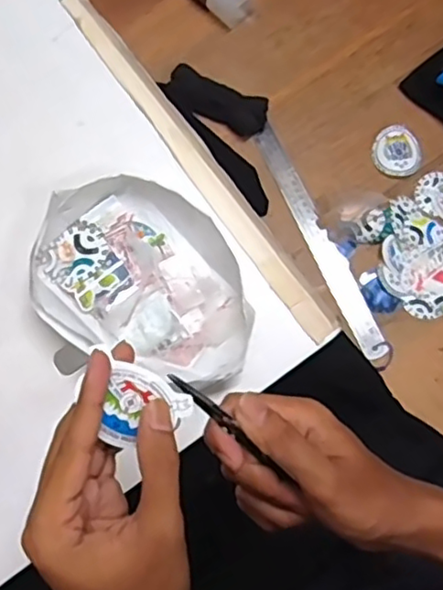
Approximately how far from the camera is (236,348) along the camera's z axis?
528mm

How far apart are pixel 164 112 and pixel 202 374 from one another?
262mm

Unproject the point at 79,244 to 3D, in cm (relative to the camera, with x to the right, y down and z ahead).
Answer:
(-12.7, -4.5, 55.0)

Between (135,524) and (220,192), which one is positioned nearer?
(135,524)

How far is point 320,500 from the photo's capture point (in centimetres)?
34.6

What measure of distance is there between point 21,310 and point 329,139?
0.44 m

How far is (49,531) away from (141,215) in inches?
13.01

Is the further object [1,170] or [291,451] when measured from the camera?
[1,170]

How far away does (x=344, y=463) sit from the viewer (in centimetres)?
35.4

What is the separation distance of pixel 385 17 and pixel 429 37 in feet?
0.20

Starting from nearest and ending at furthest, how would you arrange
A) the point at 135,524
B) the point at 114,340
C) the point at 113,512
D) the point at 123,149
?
1. the point at 135,524
2. the point at 113,512
3. the point at 114,340
4. the point at 123,149

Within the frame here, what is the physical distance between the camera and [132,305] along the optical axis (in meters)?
0.54

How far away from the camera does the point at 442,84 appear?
742 mm

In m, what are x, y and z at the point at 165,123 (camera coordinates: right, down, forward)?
(-0.054, -0.165, 0.591)

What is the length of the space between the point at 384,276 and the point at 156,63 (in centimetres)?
39.5

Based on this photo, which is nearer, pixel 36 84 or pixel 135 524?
pixel 135 524

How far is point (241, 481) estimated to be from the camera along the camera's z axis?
0.36 meters

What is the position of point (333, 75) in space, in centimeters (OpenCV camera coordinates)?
(14.2, -27.9, 79.1)

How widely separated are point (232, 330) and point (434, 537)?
238 millimetres

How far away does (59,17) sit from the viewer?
609 mm

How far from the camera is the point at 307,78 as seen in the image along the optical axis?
787 mm

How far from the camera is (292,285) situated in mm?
568

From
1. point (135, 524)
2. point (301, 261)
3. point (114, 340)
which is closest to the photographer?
point (135, 524)
